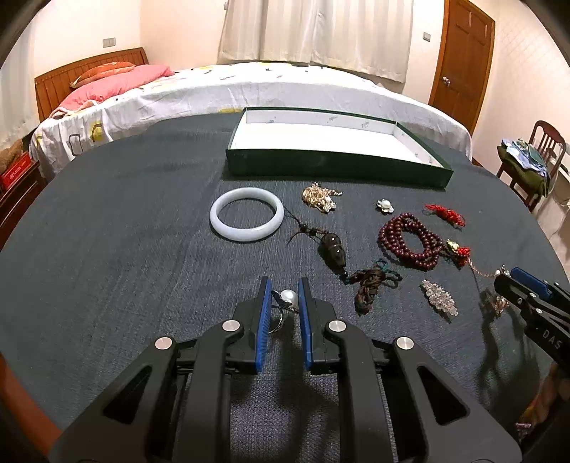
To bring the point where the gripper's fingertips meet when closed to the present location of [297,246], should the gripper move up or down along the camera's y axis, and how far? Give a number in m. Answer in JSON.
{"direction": "up", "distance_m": 0.021}

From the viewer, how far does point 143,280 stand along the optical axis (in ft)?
0.477

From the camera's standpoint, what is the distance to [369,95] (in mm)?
509

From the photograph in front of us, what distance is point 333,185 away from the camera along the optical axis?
25.0 cm

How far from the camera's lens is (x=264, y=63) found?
4.580 feet

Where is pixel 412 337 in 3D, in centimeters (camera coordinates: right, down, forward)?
(9.2, 7.7, 12.6)

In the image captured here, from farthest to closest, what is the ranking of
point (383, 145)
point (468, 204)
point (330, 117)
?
1. point (330, 117)
2. point (383, 145)
3. point (468, 204)

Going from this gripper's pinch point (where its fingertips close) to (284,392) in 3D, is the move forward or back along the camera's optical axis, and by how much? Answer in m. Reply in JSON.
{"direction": "back", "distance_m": 0.029}

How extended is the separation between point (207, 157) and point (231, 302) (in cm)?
21.9

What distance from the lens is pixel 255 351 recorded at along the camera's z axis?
0.212 feet

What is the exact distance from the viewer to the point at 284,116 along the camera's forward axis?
0.389 metres

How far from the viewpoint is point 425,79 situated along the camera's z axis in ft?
4.735

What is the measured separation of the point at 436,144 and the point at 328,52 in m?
1.499

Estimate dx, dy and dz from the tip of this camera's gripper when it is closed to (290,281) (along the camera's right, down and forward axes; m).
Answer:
(0.004, 0.003, 0.026)

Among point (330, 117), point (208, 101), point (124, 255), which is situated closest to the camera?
point (124, 255)

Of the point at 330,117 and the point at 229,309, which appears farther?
the point at 330,117

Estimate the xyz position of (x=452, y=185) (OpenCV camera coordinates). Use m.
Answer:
(0.291, -0.079, 0.295)

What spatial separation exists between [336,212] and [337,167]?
2.68 inches

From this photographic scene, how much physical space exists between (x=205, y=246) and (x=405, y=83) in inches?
90.57

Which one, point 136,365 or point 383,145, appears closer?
point 136,365

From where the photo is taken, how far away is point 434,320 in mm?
134

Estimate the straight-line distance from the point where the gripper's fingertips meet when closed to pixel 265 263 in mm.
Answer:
41

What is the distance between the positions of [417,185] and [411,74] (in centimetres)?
209.5

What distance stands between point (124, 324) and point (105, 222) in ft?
0.436

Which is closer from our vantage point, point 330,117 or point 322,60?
point 330,117

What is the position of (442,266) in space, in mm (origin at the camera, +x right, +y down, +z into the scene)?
(154, 36, 172)

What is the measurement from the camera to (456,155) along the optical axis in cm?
46.1
